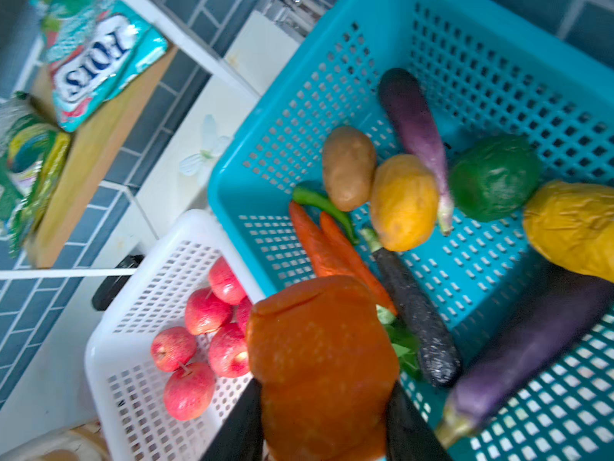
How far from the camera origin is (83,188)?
0.278m

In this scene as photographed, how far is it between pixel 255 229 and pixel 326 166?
0.098 m

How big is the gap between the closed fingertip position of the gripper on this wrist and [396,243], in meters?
0.180

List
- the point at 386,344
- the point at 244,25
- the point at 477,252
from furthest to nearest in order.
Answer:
the point at 244,25 → the point at 477,252 → the point at 386,344

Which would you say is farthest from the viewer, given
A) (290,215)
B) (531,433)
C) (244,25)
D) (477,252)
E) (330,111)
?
(244,25)

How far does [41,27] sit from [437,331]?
1.456ft

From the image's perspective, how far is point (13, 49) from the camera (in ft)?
1.096

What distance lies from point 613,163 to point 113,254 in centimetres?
68.6

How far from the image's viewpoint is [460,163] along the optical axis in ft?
0.712

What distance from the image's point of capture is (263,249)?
10.17 inches

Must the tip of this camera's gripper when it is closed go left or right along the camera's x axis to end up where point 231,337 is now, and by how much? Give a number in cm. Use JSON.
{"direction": "left", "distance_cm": 9.0}

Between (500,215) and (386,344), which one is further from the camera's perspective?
(500,215)

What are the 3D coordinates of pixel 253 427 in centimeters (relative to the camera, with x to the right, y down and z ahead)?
(-1.5, 5.4, 7.5)

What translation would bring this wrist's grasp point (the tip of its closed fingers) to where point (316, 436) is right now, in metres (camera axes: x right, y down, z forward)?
(-0.001, 0.000, -0.021)

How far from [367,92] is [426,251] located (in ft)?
0.590

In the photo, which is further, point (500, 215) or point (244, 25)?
point (244, 25)

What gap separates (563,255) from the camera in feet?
0.563

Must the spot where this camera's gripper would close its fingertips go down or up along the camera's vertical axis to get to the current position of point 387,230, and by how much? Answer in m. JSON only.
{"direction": "up", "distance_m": 0.053}

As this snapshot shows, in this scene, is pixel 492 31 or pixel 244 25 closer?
pixel 492 31

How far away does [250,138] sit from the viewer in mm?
267

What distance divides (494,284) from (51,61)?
0.457m

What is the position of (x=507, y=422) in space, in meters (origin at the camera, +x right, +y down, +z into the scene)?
(0.158, 0.141, 0.190)

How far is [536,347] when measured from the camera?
0.613 ft

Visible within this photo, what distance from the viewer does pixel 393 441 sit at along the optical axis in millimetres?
73

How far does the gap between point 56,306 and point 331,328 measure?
31.01 inches

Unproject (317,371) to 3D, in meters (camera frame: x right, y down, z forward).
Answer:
(0.003, 0.038, 0.074)

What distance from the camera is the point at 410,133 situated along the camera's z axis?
10.14 inches
